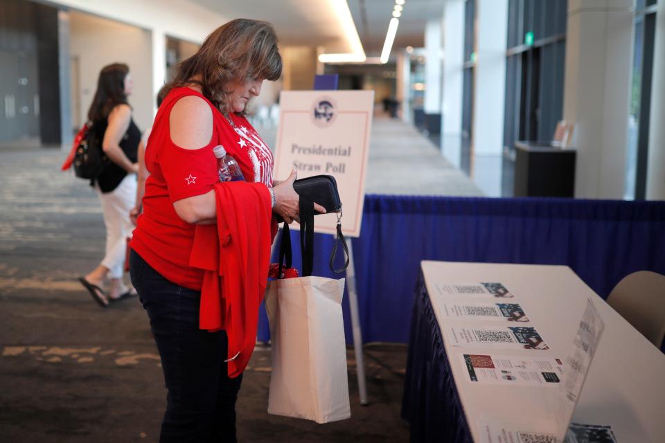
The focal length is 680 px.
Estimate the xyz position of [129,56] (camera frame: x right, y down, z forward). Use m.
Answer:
(-5.68, -4.63, 18.94)

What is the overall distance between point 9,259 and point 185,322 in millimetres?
4618

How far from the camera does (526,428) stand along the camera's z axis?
1.36 m

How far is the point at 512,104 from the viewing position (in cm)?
1543

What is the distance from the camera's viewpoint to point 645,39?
7.26 m

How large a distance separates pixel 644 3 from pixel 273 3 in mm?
12466

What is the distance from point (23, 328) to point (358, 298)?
197cm

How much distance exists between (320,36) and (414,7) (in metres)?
8.87

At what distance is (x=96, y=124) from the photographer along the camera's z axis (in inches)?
158

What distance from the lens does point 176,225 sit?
160 centimetres

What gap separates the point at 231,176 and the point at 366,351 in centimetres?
221

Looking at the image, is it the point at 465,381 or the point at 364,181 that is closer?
the point at 465,381

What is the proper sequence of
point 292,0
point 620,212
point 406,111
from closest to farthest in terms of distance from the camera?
point 620,212 < point 292,0 < point 406,111

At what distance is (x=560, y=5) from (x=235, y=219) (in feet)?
35.7

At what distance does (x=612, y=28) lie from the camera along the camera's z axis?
21.9ft

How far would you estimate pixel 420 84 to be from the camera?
52000 millimetres

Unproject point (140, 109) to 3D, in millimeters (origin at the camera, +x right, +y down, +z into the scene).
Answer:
(-5428, -3190, 19141)

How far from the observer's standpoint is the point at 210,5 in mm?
18625

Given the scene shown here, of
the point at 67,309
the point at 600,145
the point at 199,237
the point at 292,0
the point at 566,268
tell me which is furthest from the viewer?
the point at 292,0

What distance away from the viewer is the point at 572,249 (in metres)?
3.56

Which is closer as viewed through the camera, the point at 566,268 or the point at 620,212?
the point at 566,268

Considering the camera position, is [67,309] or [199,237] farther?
[67,309]

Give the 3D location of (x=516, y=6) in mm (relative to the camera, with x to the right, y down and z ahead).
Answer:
(4087, -4780, 15008)
